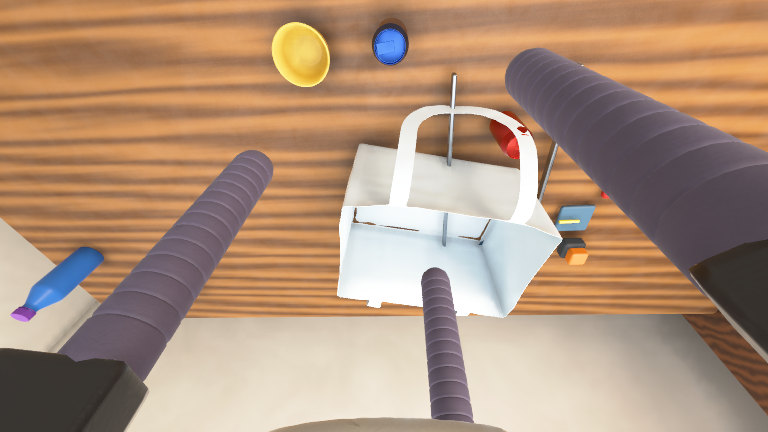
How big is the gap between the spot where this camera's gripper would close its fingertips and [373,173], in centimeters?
38.8

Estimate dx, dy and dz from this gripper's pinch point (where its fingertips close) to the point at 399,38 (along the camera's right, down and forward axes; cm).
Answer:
(1.3, -22.2, 24.8)

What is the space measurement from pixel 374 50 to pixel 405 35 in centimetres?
4.6

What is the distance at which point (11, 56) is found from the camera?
1.719ft

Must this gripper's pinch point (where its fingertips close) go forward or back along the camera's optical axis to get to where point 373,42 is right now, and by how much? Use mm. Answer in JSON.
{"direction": "forward", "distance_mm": 258}

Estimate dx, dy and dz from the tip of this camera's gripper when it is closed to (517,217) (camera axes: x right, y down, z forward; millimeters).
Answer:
(190, 18, 290)

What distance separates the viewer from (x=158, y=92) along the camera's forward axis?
21.76 inches

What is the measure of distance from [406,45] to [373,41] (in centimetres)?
4.6

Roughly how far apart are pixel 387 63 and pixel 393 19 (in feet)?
0.27

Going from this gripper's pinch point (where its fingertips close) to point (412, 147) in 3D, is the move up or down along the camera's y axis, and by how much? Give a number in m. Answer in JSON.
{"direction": "up", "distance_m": 0.088}

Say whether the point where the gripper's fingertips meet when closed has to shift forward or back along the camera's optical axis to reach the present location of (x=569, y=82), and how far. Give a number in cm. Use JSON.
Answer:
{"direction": "back", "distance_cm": 7.0}

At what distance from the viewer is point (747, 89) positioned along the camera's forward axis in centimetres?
50.5

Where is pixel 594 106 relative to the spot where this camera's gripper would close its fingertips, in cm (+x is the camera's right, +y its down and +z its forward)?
(3.5, -0.7, -8.1)

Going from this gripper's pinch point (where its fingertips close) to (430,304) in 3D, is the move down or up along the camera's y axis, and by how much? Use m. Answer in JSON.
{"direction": "down", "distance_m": 0.062}

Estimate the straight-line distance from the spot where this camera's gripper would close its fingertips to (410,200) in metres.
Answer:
0.34

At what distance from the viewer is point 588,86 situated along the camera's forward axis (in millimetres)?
65

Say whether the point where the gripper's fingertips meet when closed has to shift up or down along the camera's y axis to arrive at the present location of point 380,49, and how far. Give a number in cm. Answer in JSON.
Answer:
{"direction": "up", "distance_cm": 21.2}

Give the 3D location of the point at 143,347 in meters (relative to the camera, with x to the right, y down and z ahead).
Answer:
(-0.053, 0.029, 0.063)

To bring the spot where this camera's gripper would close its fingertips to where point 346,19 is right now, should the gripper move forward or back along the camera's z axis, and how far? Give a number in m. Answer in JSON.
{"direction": "forward", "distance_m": 0.327}

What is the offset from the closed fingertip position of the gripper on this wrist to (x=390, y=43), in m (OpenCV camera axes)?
(0.001, -0.218, 0.252)
